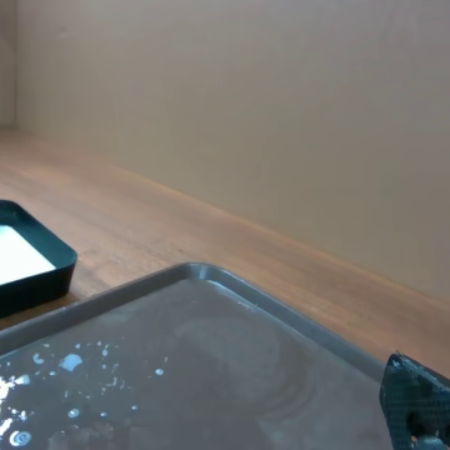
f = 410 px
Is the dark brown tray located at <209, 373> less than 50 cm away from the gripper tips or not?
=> Yep.
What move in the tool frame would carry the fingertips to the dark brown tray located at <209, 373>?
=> 1.8 cm right, 19.8 cm down, 19.9 cm forward.
